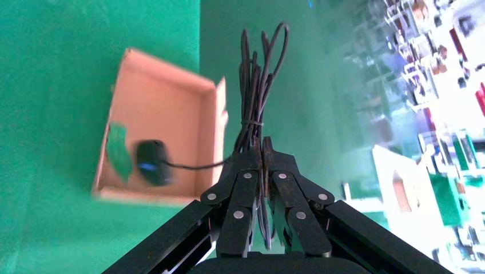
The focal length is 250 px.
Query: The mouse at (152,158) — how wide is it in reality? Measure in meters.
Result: I'd put it at 0.047m.
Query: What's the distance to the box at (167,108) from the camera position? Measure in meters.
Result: 0.451m or so.
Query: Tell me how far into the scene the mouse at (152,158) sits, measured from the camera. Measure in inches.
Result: About 15.9in from the camera.
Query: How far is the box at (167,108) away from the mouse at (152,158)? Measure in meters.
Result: About 0.098m, straight-line.
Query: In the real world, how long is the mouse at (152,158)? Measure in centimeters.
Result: I'd say 7.5cm.
